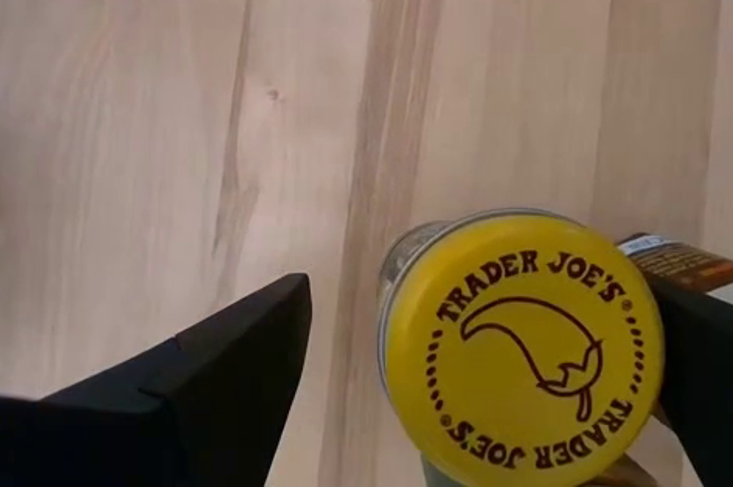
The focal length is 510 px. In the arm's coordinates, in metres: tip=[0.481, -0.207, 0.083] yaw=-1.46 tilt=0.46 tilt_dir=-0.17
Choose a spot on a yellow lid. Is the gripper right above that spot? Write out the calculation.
Yellow lid: at (524, 337)
Where the gripper would land: (462, 300)
Offset right in the image ≈ 0.005 m
Offset up in the image ≈ -0.004 m
Image right, in the arm's axes = (cos(yaw), sin(yaw)) = (cos(-1.46), sin(-1.46)) = (0.111, -0.994)
Image up, in the arm's axes = (-sin(yaw), cos(yaw)) = (0.994, 0.111)
Move = offset right × image right + offset up × image up = 0.005 × (0.111, -0.994) + (-0.004) × (0.994, 0.111) = (-0.003, -0.005) m
New position = tip + move = (0.481, -0.207) + (-0.003, -0.005) = (0.478, -0.212) m
Length of the move = √((-0.003)² + (-0.005)²) = 0.006 m
Lined up (within 0.02 m)? 0.006 < 0.02, so yes
